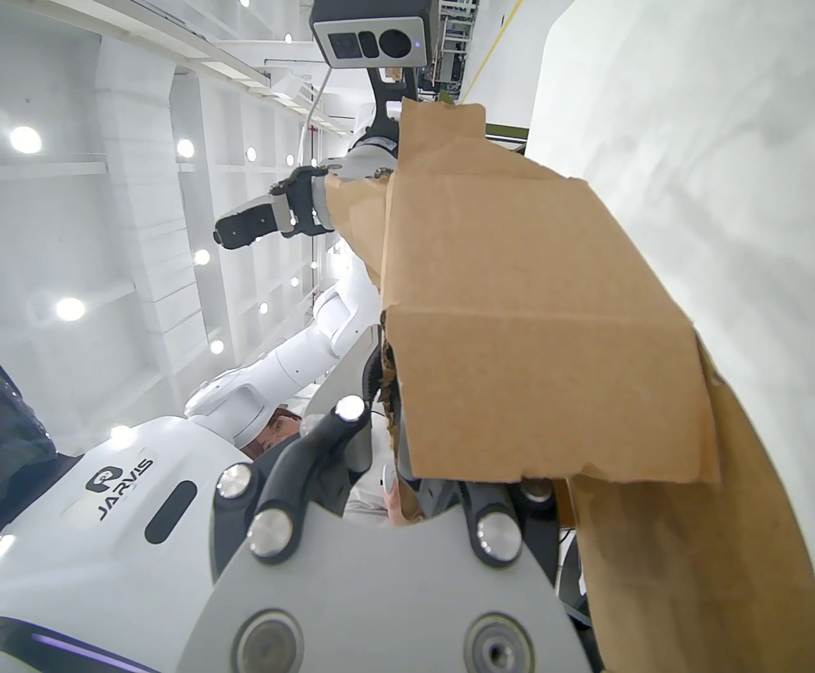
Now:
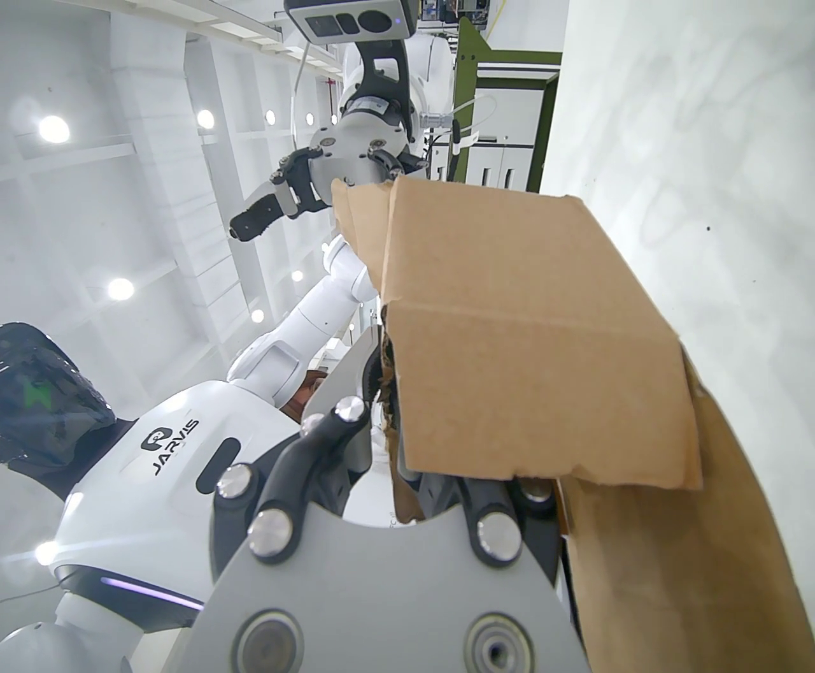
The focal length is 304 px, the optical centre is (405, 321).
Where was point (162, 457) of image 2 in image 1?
[109, 500]
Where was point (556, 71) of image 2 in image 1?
[523, 143]
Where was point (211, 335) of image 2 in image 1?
[163, 365]
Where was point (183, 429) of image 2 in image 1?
[135, 470]
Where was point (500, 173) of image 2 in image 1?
hidden
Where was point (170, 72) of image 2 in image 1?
[155, 100]
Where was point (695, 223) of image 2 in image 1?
hidden
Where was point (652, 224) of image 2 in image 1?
hidden
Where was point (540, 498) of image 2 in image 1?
on the gripper
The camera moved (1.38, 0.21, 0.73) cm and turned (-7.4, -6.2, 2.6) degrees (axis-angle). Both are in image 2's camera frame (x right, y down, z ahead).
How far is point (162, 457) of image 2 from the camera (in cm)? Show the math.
Same point in image 1: (109, 500)
Lens distortion: too large to triangulate
Depth ≈ 31.6 cm
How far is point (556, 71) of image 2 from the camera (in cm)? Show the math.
Same point in image 1: (523, 143)
Lens distortion: too large to triangulate
Depth ≈ 67.4 cm
